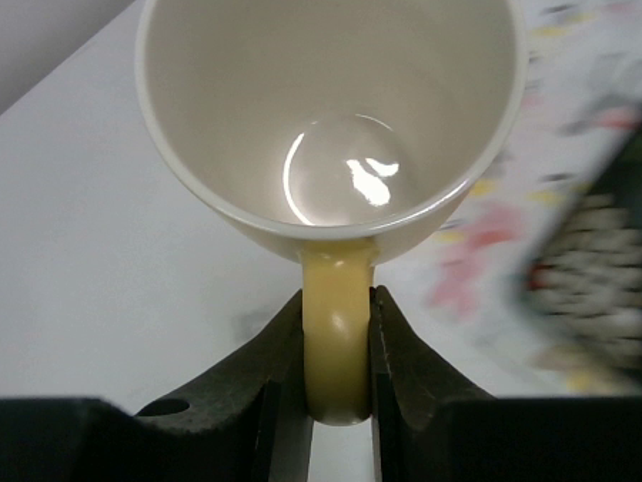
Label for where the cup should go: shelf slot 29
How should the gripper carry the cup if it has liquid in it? Keep it upright and move it slowly so that nothing spills.
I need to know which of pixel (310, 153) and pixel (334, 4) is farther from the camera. pixel (310, 153)
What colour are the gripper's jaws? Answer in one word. Black
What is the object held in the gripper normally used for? It is normally used for drinking beverages such as coffee or tea.
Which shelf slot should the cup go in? Shelf slot 29
